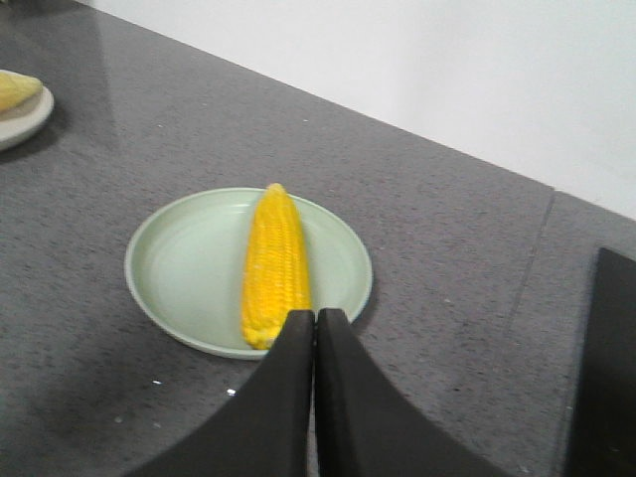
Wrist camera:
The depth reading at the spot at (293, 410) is 0.07 m.
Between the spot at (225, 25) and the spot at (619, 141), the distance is 0.58 m.
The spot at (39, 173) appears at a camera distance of 0.47 m.
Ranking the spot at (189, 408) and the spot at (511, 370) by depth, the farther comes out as the spot at (511, 370).
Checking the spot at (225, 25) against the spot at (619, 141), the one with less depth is the spot at (619, 141).
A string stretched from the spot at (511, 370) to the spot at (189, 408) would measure 0.23 m.
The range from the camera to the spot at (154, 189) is 0.48 m.
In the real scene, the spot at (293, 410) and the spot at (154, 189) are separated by 0.44 m, point to point.
